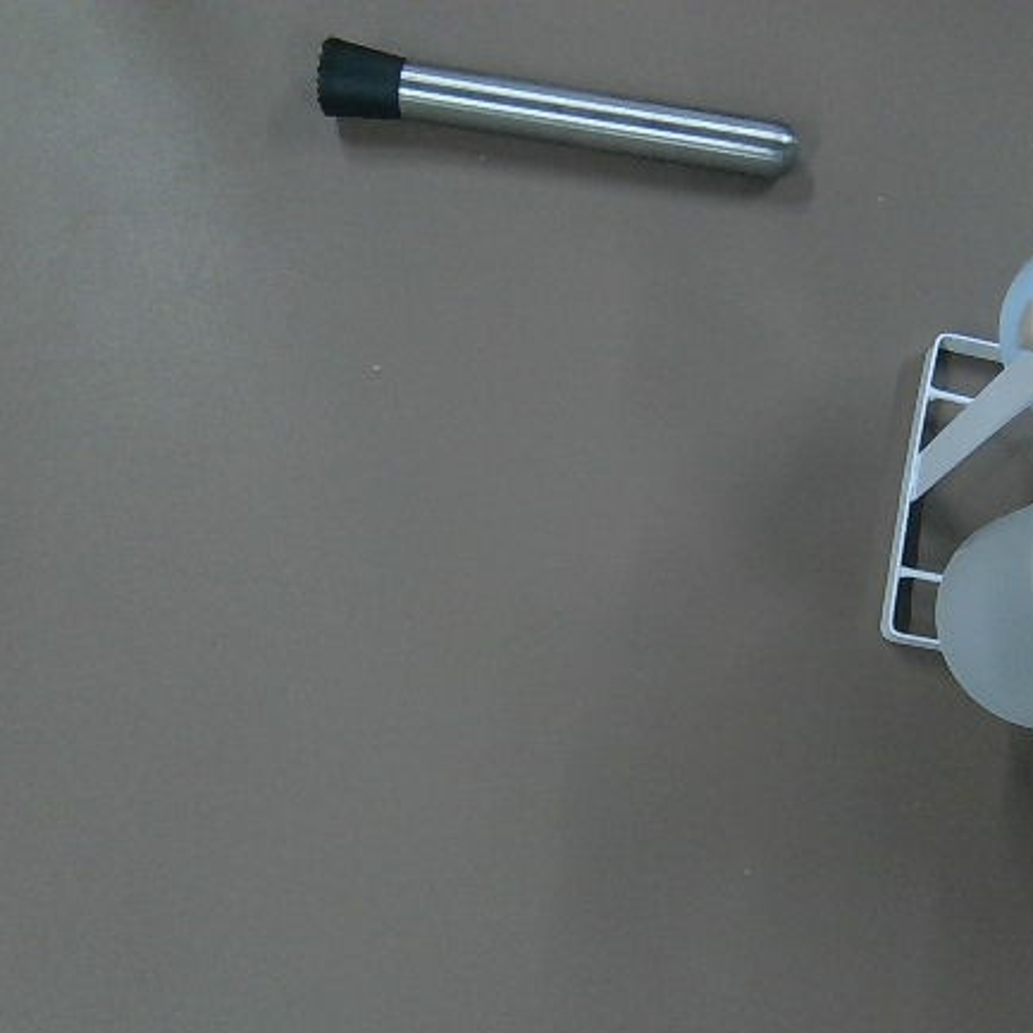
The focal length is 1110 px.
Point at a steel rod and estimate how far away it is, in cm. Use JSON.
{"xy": [554, 106], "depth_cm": 47.6}
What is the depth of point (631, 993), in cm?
42.7
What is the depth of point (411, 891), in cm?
43.2
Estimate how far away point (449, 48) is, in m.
0.495
